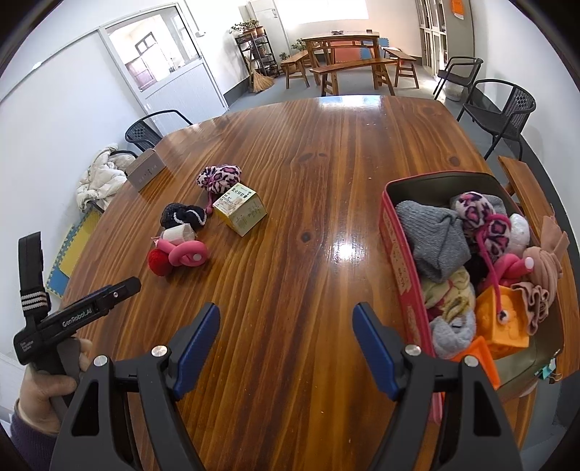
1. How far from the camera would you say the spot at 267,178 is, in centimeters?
Approx. 36.2 cm.
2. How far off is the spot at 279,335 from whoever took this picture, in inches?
Approx. 8.6 in.
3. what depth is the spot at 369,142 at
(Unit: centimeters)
Approx. 35.2 cm.
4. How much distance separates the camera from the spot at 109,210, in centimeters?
Approx. 51.9 cm.
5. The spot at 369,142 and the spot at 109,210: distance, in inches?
Approx. 28.1 in.
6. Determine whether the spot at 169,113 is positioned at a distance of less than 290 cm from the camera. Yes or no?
Yes.
